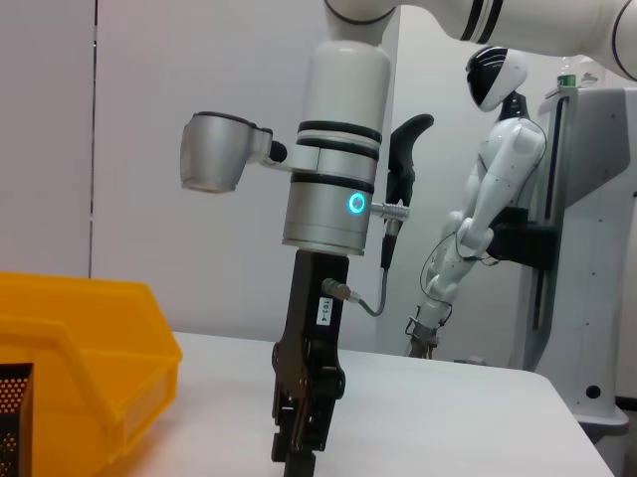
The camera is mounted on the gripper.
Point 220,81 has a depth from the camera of 0.8 m.
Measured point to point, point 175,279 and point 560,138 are 1.4 m apart.
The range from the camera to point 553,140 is 1.9 m.
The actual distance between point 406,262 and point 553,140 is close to 0.9 m.
